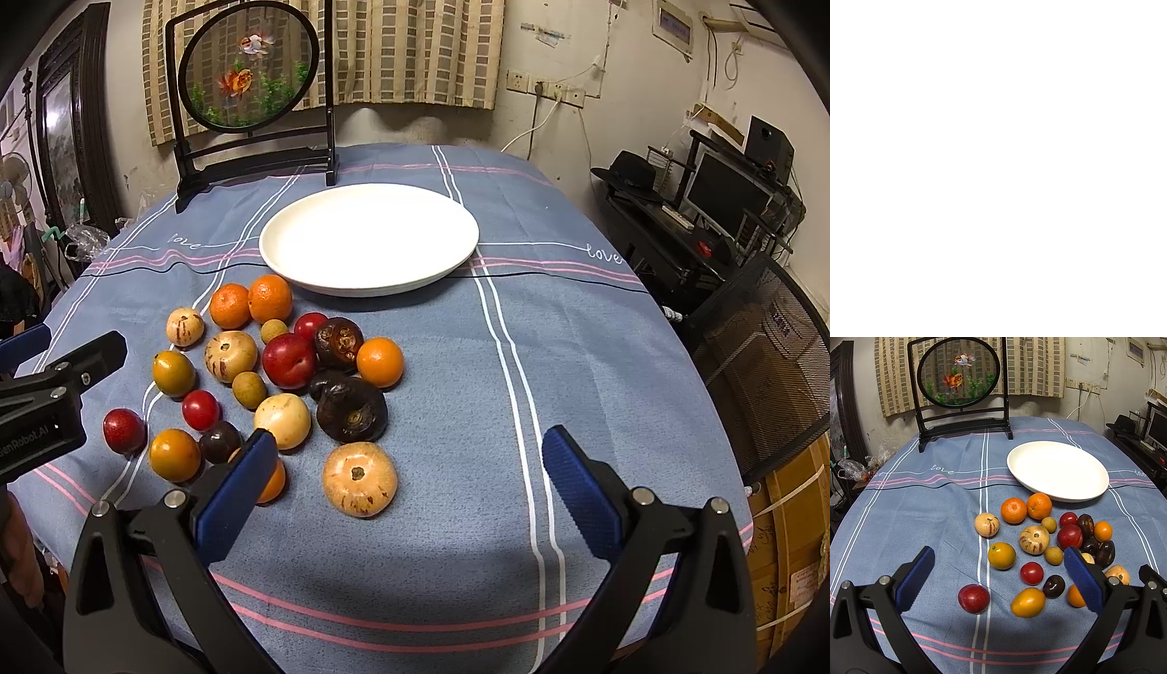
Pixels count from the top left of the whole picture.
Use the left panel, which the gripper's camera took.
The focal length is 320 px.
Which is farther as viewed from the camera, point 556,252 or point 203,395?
point 556,252

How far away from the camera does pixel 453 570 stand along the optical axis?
5.76 inches

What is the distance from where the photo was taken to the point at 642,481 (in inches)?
6.88

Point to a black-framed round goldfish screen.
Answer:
(250,67)

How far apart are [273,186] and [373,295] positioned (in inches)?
16.85

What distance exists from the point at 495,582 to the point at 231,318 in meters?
0.29

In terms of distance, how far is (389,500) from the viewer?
0.17m

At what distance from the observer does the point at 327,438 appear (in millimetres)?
208

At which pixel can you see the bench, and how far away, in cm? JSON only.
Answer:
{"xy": [596, 332], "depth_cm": 27.7}

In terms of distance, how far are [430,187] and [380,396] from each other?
405 mm

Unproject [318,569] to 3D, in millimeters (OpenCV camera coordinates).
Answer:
(-53, 133, 143)

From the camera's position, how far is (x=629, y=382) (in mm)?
236

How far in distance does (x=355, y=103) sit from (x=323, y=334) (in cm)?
115.4

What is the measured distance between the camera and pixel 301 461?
192 millimetres

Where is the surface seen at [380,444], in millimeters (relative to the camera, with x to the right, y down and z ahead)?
(-21, 71, 205)

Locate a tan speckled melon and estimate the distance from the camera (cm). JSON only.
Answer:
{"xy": [359, 480], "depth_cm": 16.4}

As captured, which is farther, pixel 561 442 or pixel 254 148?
pixel 254 148

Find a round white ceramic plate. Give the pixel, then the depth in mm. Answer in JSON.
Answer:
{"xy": [290, 259], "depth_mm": 339}

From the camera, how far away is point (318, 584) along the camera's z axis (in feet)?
0.45

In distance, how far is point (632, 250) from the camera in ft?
4.02

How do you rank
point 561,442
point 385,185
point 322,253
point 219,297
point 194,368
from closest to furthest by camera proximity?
point 561,442 < point 194,368 < point 219,297 < point 322,253 < point 385,185
